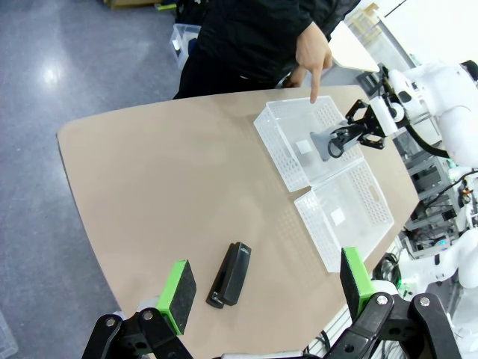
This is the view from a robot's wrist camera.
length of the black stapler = 12.0 centimeters.
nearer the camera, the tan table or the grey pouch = The tan table.
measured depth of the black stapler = 42.8 centimeters.
